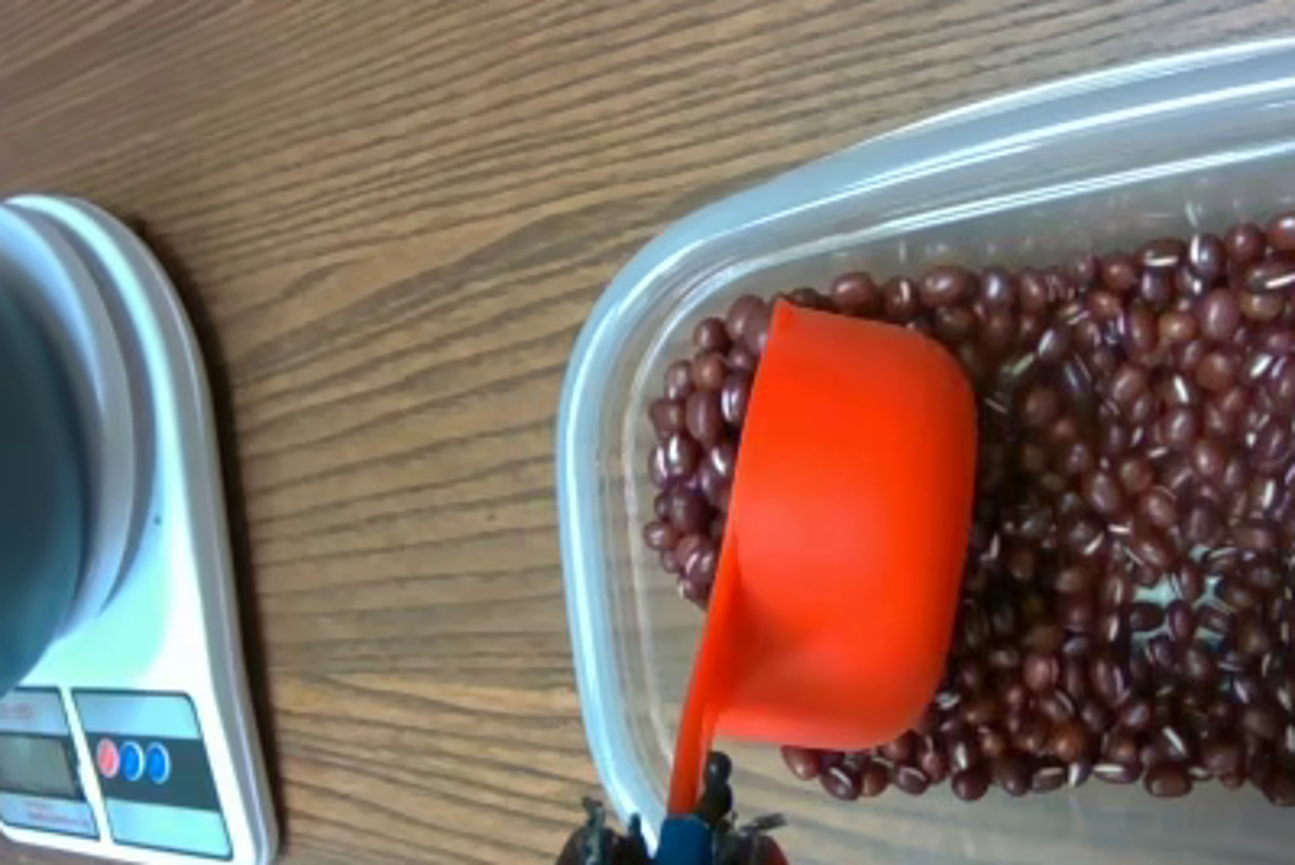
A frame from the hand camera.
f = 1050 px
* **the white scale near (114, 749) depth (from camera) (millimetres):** 340
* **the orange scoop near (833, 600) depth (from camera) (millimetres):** 133
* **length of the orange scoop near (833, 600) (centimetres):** 5.8
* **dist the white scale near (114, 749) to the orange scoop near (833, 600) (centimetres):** 30.1
